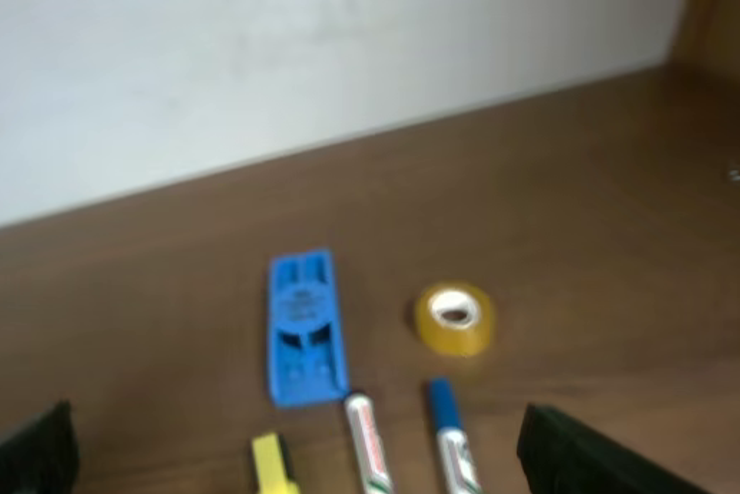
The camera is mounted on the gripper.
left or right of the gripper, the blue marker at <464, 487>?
Right, as far as I can tell.

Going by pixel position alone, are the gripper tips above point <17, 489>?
Yes.

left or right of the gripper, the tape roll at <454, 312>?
Right, as far as I can tell.

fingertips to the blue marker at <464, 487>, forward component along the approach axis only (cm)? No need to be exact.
Roughly 10 cm ahead of the tips.

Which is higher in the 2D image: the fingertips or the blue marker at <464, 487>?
The fingertips are higher in the 2D image.

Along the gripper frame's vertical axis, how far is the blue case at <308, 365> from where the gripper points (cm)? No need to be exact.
It's 14 cm down.

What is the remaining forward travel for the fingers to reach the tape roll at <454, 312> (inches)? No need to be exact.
I'd say 9 in.

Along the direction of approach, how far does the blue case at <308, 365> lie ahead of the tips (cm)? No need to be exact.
Roughly 20 cm ahead of the tips.

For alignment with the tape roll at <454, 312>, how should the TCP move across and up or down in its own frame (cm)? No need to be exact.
Go 11 cm right and 12 cm down.

